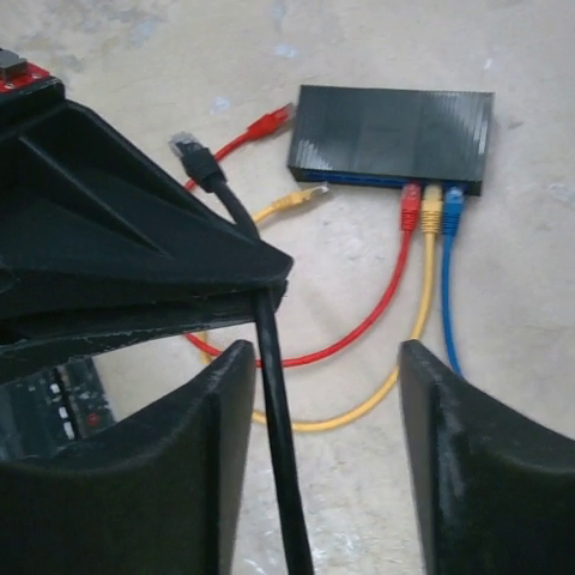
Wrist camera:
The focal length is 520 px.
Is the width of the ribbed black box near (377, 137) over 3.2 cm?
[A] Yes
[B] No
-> [A] Yes
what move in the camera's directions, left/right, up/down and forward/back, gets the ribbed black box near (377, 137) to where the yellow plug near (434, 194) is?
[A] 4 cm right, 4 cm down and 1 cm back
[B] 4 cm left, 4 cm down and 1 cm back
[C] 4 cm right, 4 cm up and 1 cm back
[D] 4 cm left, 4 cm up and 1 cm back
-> [A] 4 cm right, 4 cm down and 1 cm back
